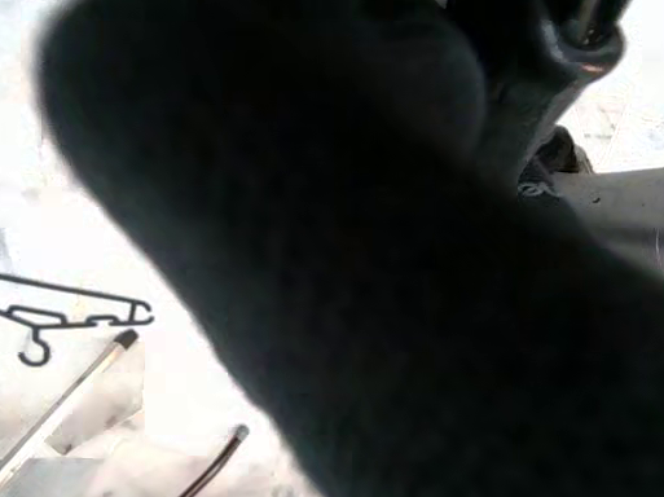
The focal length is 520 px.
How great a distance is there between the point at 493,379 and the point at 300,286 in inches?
1.26

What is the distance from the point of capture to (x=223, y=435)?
107.0 centimetres

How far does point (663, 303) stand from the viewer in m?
0.07

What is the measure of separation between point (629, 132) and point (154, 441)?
1.08 meters

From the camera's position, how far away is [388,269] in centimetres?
7.6

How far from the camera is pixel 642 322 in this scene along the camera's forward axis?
0.07 m

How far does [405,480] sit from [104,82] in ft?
0.28

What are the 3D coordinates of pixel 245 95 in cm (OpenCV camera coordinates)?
(-1.4, -2.5, 8.5)

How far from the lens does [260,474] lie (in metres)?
1.14

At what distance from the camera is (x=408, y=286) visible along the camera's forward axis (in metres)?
0.08

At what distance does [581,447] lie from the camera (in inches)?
2.60

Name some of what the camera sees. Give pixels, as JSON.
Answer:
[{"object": "black hanger", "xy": [42, 313]}]

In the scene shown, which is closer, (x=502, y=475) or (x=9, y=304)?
(x=502, y=475)

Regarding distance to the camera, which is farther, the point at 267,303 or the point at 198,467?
the point at 198,467

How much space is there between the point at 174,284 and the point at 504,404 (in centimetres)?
6.6

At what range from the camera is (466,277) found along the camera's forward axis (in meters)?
0.07

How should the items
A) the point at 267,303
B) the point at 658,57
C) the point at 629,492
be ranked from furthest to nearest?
the point at 658,57 > the point at 267,303 > the point at 629,492

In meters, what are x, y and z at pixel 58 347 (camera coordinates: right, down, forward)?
(-0.485, 0.176, 0.923)
